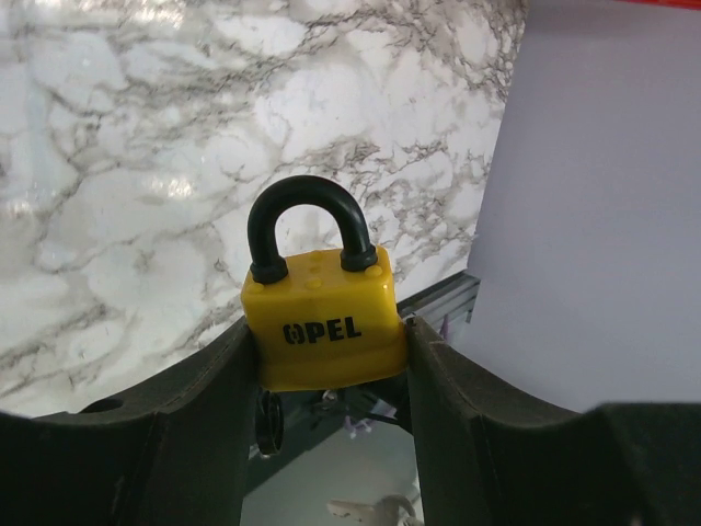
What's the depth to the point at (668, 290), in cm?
58.9 cm
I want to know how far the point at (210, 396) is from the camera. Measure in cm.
8.5 cm
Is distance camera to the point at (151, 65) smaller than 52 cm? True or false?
true
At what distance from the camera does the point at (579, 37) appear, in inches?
23.0 in
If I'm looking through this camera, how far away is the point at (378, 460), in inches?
28.9 in
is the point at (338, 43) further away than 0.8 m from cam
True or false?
false
